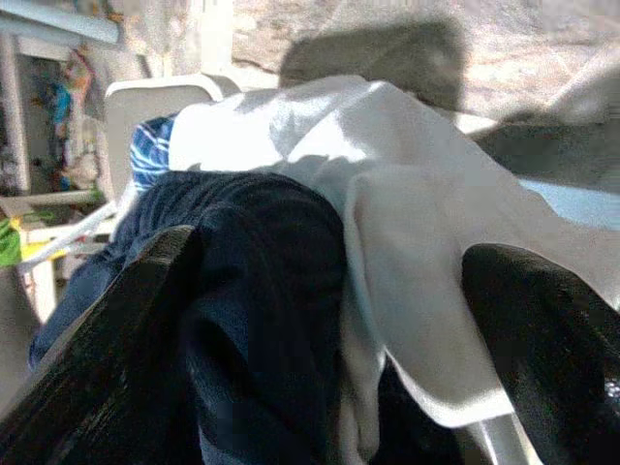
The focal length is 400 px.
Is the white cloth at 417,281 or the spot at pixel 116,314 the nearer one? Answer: The spot at pixel 116,314
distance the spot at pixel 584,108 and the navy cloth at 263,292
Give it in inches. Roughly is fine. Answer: ~26 in
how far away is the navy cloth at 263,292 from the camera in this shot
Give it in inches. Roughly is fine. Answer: ~3 in
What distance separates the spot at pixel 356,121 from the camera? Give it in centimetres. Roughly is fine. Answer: ~13 cm
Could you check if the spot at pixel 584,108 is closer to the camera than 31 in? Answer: Yes
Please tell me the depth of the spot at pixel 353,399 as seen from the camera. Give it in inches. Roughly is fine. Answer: ~4 in
